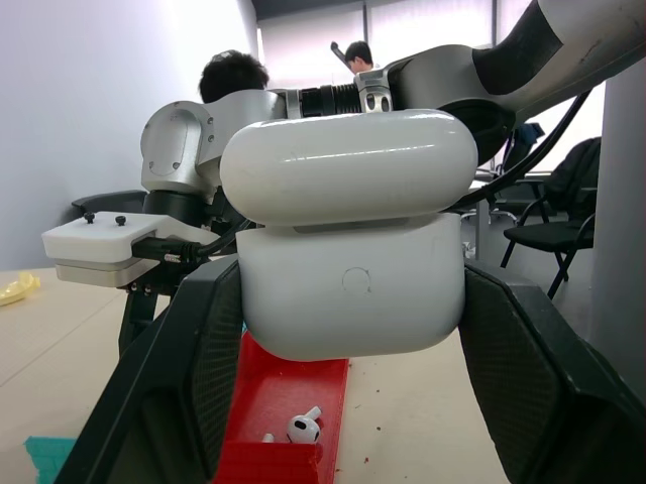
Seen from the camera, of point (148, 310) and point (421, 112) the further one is point (148, 310).
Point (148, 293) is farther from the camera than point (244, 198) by 149 millimetres.
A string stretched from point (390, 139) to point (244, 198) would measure 32 millimetres.
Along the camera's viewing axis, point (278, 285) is 85 millimetres out.
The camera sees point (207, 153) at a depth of 256 millimetres.
